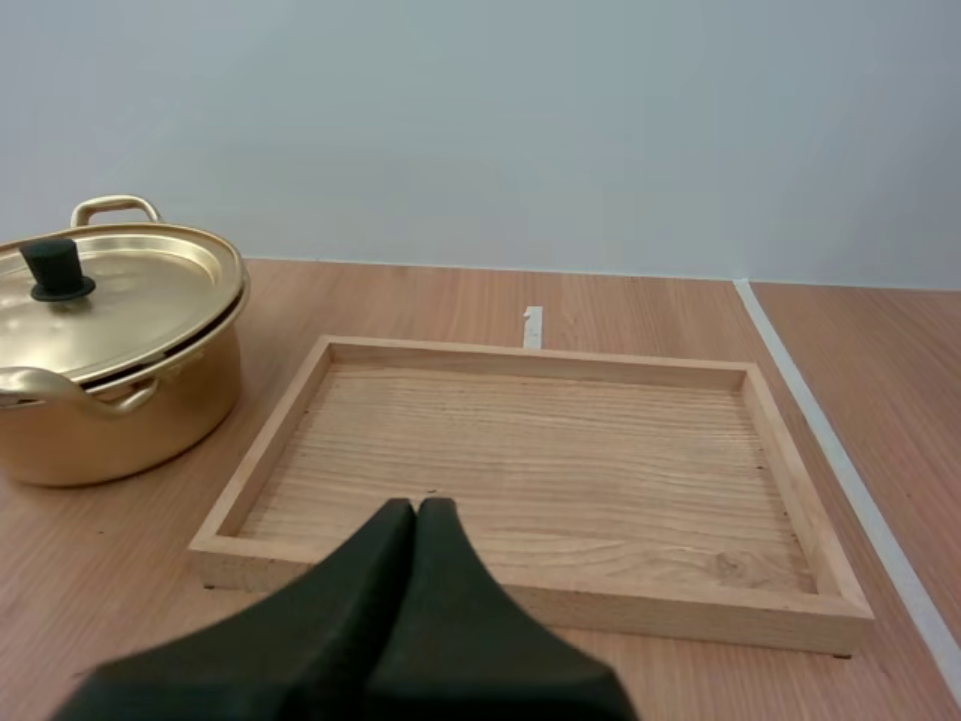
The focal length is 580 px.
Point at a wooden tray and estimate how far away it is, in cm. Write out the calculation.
Position in the image: (635, 496)
Edge pixels: (249, 452), (825, 512)
Size in pixels = √((825 − 249)² + (512 − 452)²) = 579 px
True size ≈ 25.9 cm
Depth = focal length × true size ÷ size in pixels = 580 × 25.9 ÷ 579 = 25.9 cm
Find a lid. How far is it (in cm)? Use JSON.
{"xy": [147, 284], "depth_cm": 30.6}
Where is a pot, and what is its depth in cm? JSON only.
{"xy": [122, 353], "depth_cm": 26.0}
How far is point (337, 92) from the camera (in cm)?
41.3
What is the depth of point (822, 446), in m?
0.312
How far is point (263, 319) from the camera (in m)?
0.421
